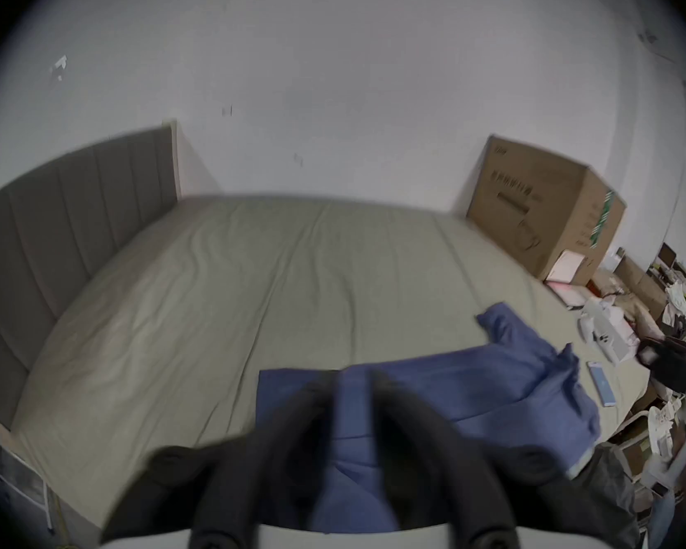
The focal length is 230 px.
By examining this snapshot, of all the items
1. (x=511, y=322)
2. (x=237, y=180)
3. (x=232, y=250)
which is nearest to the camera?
(x=511, y=322)

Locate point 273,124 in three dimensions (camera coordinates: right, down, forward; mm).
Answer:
(-301, -635, 840)

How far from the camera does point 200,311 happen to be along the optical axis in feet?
1.281

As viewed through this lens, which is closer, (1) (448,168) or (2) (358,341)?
(2) (358,341)

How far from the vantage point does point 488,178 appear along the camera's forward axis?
3.219 ft

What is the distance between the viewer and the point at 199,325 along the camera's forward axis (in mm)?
364

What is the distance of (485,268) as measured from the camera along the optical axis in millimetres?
688

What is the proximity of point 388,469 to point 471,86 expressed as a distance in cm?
132.6

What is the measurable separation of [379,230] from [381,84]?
2.155ft

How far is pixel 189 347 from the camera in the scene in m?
0.323

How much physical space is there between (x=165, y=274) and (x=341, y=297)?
424mm

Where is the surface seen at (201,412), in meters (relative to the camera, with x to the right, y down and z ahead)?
(-0.194, 0.186, 0.245)

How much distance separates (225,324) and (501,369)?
51.1 cm

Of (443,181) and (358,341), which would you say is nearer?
(358,341)

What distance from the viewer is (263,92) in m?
0.746

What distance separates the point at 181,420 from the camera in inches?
8.93

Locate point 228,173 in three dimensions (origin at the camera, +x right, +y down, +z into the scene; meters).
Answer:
(-0.527, -0.462, 0.931)

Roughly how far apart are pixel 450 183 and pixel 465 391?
3.512 ft

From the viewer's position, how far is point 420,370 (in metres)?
0.348

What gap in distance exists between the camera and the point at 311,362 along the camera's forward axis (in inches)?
13.65

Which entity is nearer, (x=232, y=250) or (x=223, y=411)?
(x=223, y=411)

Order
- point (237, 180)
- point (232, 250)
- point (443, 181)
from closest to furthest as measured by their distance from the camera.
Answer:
point (232, 250) → point (237, 180) → point (443, 181)

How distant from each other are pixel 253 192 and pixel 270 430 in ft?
3.625
